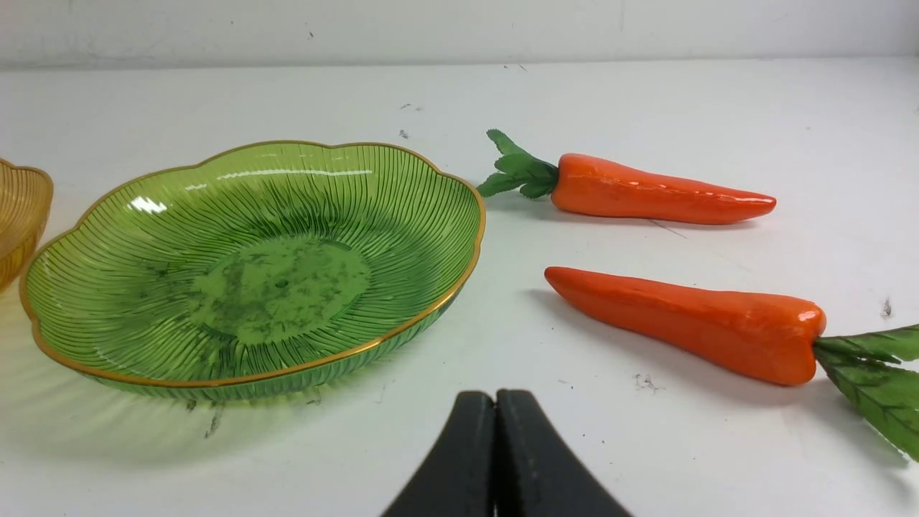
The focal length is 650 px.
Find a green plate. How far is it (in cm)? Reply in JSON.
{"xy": [108, 287], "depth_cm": 36.3}
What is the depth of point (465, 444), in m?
0.093
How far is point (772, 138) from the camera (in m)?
0.543
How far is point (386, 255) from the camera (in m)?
0.409
